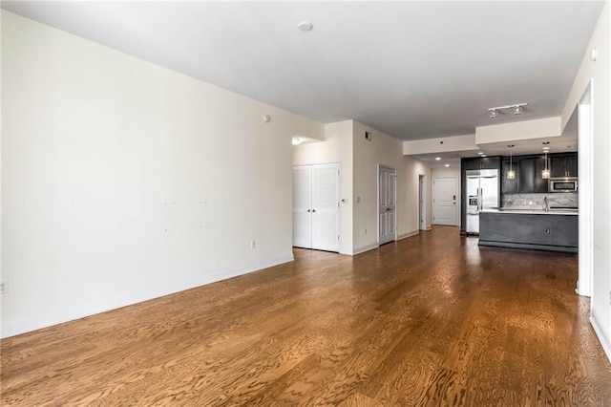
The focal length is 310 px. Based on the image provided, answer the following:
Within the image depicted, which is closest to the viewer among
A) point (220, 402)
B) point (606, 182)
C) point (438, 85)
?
point (220, 402)

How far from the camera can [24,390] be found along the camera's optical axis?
199 centimetres

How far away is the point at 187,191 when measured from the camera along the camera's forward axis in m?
4.11

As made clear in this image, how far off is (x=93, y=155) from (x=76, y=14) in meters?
1.28

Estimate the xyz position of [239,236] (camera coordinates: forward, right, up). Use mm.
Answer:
(4812, -1036, -514)

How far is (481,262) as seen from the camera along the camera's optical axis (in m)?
5.68

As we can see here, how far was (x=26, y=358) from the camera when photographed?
2.37 meters

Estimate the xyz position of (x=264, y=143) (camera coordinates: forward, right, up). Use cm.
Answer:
(525, -69, 102)

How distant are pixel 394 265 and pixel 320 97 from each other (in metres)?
3.14

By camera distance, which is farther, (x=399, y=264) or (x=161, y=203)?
(x=399, y=264)

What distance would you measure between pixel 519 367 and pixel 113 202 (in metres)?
4.00

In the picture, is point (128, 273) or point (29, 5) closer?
point (29, 5)

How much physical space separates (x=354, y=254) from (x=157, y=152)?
421 centimetres

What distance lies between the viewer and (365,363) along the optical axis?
2.28 meters

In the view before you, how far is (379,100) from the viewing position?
5.02m

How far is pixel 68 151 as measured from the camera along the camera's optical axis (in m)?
3.05

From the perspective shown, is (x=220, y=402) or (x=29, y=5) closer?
(x=220, y=402)

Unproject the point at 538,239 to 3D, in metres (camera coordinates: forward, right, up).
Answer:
(6.84, 5.18, -0.79)

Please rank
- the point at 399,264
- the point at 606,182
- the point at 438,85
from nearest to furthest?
the point at 606,182
the point at 438,85
the point at 399,264

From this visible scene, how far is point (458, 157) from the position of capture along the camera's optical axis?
30.7ft

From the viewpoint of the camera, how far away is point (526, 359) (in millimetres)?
2303

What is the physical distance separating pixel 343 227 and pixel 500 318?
12.1 ft

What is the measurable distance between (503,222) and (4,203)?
28.2 feet
